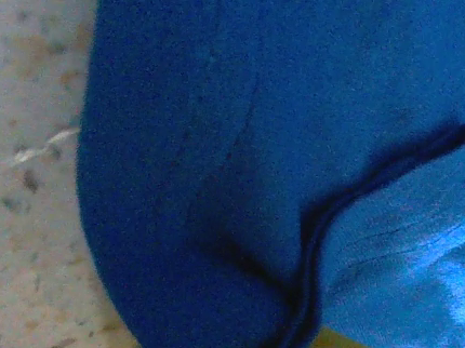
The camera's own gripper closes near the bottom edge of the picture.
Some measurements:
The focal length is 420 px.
TCP correction for the blue t-shirt near column 385, row 58 = Right by 20 millimetres and up by 59 millimetres.
gripper approach offset of the blue t-shirt near column 385, row 58 = 12 millimetres.
